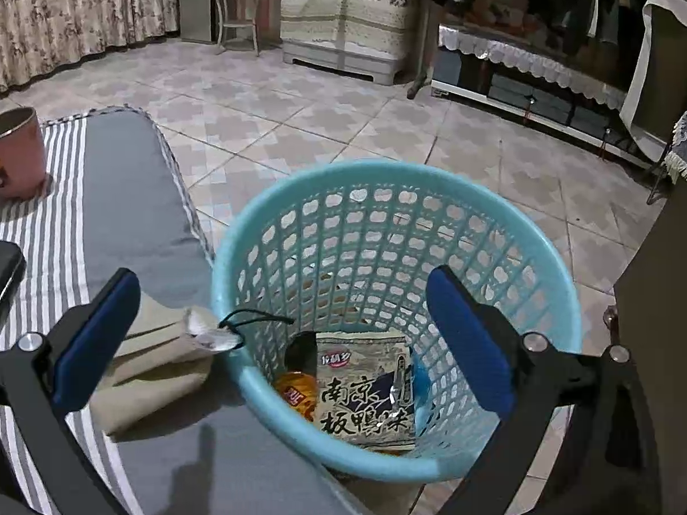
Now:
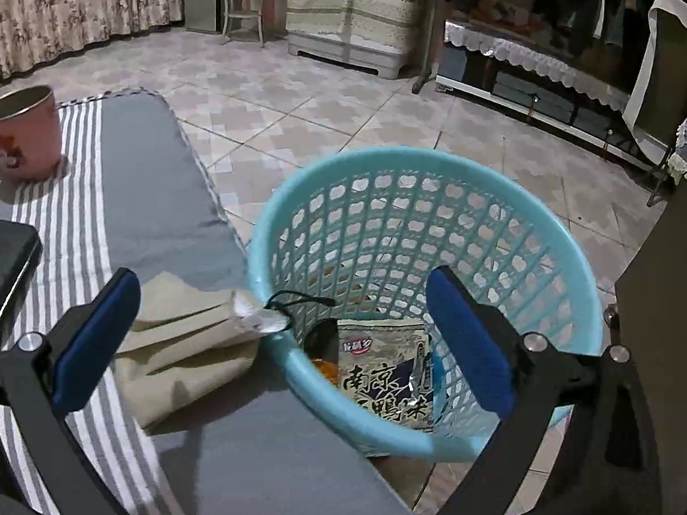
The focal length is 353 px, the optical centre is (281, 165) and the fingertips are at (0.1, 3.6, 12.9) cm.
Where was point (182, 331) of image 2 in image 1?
[142, 346]
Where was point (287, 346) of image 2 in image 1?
[240, 363]
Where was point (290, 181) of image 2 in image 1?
[258, 198]
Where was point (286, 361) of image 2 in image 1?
[240, 378]
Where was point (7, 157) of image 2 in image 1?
out of view
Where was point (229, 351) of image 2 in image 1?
[185, 366]
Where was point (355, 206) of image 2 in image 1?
[330, 221]
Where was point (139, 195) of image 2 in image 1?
[117, 213]
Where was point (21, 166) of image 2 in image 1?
[6, 186]
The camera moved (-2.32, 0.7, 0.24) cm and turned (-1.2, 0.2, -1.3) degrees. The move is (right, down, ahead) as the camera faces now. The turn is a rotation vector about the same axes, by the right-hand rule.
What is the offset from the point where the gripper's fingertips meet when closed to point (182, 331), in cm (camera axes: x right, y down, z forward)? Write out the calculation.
Match in image 1: (142, 346)
Lens distortion: too large to triangulate
Estimated depth ≈ 13.5 cm
Right of the camera ≈ -4.2 cm
Down from the camera ≈ 7.1 cm
Offset = (right, down, depth) - fingertips = (-4.2, 7.1, 13.5) - (0.1, 3.6, 12.9) = (-4.3, 3.5, 0.6) cm
Between the fingers? no
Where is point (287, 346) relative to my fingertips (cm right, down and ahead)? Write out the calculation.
Match in image 1: (240, 363)
Lens distortion: too large to triangulate
Estimated depth ≈ 14.4 cm
Right of the camera ≈ 0.3 cm
Down from the camera ≈ 8.1 cm
Offset = (right, down, depth) - fingertips = (0.3, 8.1, 14.4) - (0.1, 3.6, 12.9) = (0.2, 4.5, 1.5) cm
Between the fingers? no
